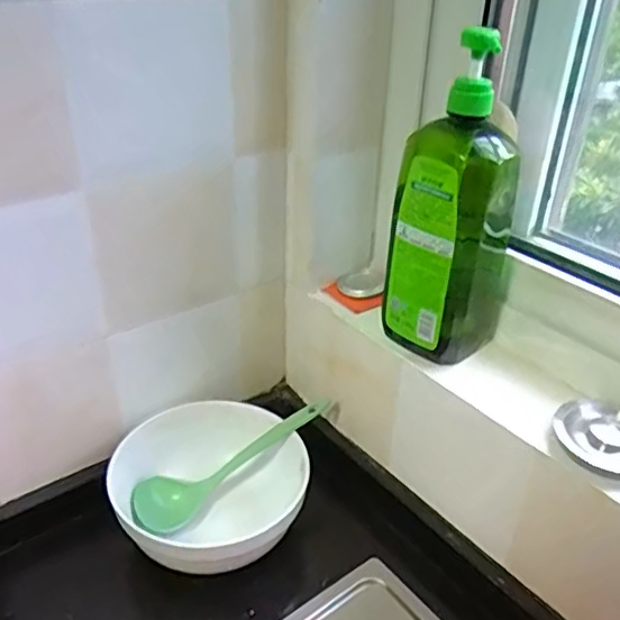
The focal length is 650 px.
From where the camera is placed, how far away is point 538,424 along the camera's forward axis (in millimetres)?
554

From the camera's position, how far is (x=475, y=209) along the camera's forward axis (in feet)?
1.731

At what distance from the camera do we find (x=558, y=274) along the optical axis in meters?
0.581

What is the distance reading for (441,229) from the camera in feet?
1.780

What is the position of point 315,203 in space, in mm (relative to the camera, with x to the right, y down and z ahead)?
(5, -108, 664)

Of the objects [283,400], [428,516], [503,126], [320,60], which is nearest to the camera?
[503,126]

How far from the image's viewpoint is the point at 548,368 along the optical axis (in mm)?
613

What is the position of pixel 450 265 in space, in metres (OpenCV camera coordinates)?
(0.119, -0.037, 0.549)

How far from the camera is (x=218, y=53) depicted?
2.413ft

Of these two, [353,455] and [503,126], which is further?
[353,455]

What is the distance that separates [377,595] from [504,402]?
0.232 meters

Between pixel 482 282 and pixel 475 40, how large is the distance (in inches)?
7.85

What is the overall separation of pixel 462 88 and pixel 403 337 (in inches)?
9.22

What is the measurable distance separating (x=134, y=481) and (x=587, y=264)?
507 mm

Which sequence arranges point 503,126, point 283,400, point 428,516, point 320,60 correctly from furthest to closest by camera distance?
point 283,400 → point 428,516 → point 320,60 → point 503,126

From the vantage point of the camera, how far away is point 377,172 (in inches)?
26.87

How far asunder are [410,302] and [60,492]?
40.8cm

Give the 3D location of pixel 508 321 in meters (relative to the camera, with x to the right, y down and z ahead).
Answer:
(0.192, 0.011, 0.631)

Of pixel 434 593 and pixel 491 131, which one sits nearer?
pixel 491 131

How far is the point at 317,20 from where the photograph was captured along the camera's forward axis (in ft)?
1.899

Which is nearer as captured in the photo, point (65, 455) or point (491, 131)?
point (491, 131)

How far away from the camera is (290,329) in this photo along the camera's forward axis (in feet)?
2.513

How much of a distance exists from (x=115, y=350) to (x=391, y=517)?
339mm
